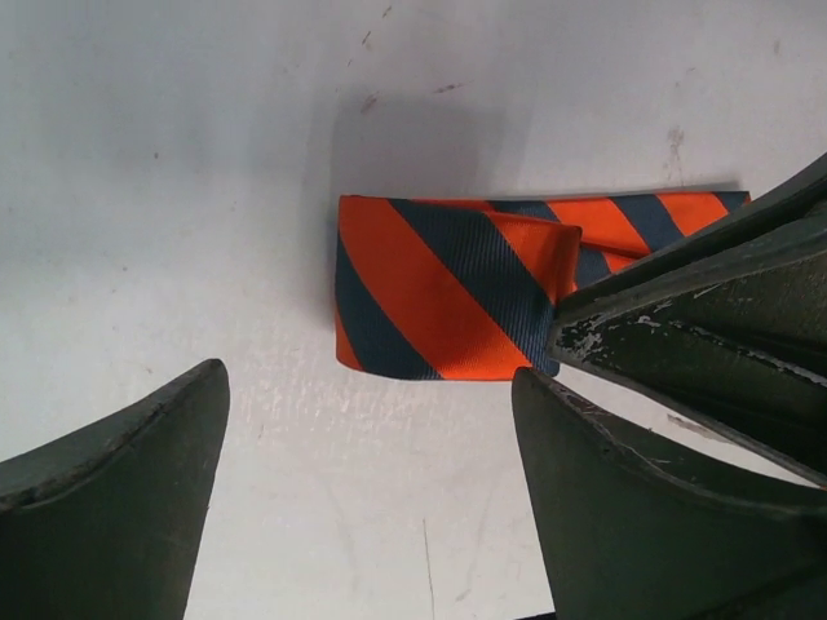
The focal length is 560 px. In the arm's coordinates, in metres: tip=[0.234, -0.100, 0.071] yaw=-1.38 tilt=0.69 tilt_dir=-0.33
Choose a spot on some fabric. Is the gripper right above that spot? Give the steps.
Fabric: pixel (460, 270)
Spot straight below the gripper: (300, 312)
Gap right in the picture ≈ 0.035 m
Gap up in the picture ≈ 0.023 m
Picture right, in the arm's axes = (cos(yaw), sin(yaw)) = (cos(-1.38), sin(-1.38)) = (0.190, -0.982)
Picture up, in the arm's axes = (-sin(yaw), cos(yaw)) = (0.982, 0.190)
Move = gap right × picture right + gap up × picture up = 0.035 × (0.190, -0.982) + 0.023 × (0.982, 0.190) = (0.029, -0.030) m
Target = tip + move = (0.234, -0.100) + (0.029, -0.030) = (0.263, -0.130) m
Length of the move = √(0.029² + (-0.030)²) = 0.042 m
Lined up (within 0.02 m)? 0.042 ≥ 0.02, so no
